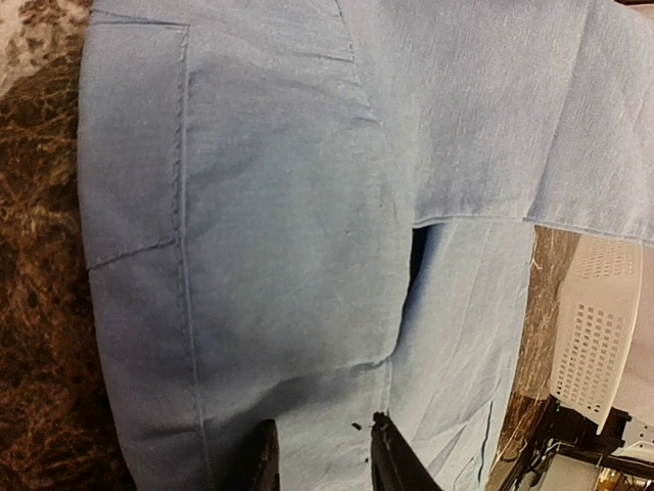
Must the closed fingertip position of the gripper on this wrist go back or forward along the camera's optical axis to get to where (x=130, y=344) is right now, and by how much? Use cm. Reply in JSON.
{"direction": "back", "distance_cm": 2.5}

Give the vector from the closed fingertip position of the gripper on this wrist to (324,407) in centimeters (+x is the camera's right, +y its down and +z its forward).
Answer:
(0.0, -0.3, 1.1)

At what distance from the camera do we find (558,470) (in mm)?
617

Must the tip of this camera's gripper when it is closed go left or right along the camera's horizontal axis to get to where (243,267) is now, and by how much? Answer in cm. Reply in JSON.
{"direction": "left", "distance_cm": 2.0}

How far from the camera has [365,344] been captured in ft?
0.363

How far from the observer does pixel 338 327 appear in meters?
0.103

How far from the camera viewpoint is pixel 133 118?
6.3 cm

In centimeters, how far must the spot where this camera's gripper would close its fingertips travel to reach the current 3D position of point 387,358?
3.8

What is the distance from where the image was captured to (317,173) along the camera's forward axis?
0.092 metres

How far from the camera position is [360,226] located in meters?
0.103

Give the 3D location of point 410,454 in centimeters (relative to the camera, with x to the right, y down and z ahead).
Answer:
(2.1, 4.8, 6.9)

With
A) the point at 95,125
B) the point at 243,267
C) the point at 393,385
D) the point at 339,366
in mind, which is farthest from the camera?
the point at 393,385

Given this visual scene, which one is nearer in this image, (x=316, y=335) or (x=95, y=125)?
(x=95, y=125)

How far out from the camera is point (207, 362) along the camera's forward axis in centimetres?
7.8

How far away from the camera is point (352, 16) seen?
90 millimetres

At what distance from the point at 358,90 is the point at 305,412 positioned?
3.87 inches

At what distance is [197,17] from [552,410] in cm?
68.6

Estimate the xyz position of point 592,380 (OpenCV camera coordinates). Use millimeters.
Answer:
(354, 171, 334)

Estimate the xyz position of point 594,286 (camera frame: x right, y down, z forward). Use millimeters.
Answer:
(322, 46, 320)

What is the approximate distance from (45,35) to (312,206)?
0.258ft

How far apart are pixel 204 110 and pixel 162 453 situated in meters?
0.084

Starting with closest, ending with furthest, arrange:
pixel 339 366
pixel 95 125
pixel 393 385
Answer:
pixel 95 125, pixel 339 366, pixel 393 385

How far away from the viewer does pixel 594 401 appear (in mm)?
335

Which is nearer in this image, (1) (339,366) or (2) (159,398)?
(2) (159,398)

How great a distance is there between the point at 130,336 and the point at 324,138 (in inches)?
2.73

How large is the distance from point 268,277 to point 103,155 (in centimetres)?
4.9

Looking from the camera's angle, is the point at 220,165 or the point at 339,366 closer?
the point at 220,165
